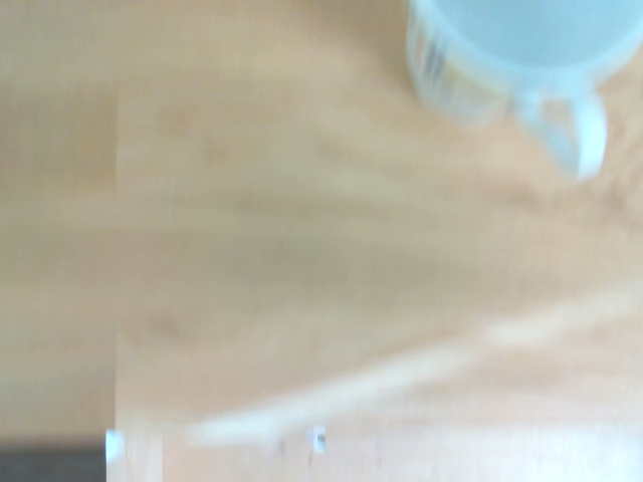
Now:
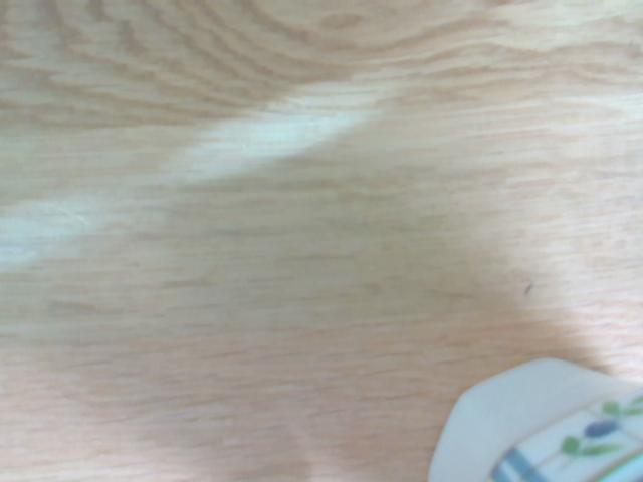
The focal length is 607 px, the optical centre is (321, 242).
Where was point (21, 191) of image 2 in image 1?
out of view
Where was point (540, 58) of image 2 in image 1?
out of view
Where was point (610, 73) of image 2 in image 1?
out of view
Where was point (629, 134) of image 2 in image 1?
out of view
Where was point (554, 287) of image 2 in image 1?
out of view
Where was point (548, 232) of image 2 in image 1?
out of view
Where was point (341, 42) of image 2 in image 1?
out of view
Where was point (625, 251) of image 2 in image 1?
out of view
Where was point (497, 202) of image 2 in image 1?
out of view
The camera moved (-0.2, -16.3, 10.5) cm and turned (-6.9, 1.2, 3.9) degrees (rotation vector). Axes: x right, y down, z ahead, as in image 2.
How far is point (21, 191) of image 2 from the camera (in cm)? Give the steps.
Match in image 1: out of view, so can't triangulate
Estimated depth ~ 14.8 cm
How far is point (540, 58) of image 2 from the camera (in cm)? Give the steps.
Match in image 1: out of view, so can't triangulate
Estimated depth ~ 15.0 cm
